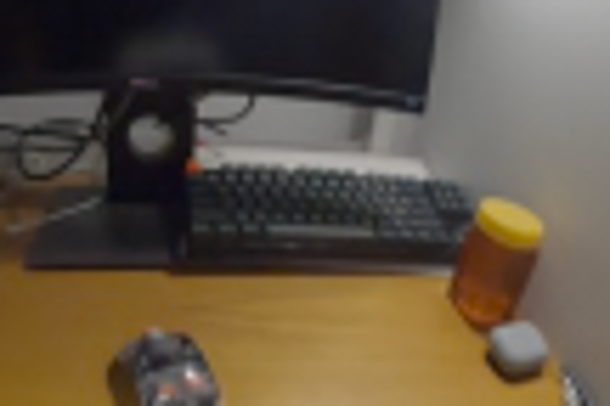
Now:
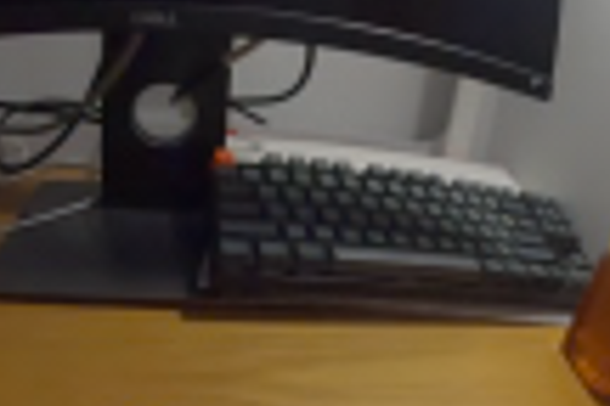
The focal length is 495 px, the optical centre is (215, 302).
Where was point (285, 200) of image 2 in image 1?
[235, 194]
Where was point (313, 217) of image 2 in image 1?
[254, 205]
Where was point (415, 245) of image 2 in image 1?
[325, 221]
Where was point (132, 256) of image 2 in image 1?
[133, 237]
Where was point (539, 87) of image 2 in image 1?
[416, 105]
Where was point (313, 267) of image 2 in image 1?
[254, 239]
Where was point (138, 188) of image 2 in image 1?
[134, 190]
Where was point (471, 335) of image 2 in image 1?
[372, 283]
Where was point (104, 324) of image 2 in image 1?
[118, 281]
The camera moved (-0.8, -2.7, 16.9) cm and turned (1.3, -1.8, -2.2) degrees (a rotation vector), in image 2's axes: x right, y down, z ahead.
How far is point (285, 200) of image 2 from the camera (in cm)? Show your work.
In image 1: (235, 194)
Lens distortion: small
Without the rotation = (235, 194) rotated by (-1.3, 1.8, 2.2) degrees = (254, 207)
Disparity in x = 254 - 285 = -31 px
Pixels from centre = 254 - 215 = 39 px
Depth = (focal length * move right - pixels from centre * move ahead) / disparity = (495 * (-0.8) - 39 * 16.9) / (-31) = (-396 - 659.1) / (-31) = -1055.1 / (-31) = 34.0 cm
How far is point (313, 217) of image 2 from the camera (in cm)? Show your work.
In image 1: (254, 205)
Lens distortion: small
Without the rotation = (254, 205) rotated by (-1.3, 1.8, 2.2) degrees = (273, 218)
Disparity in x = 273 - 313 = -40 px
Pixels from centre = 273 - 215 = 58 px
Depth = (focal length * move right - pixels from centre * move ahead) / disparity = (495 * (-0.8) - 58 * 16.9) / (-40) = (-396 - 980.2) / (-40) = -1376.2 / (-40) = 34.4 cm
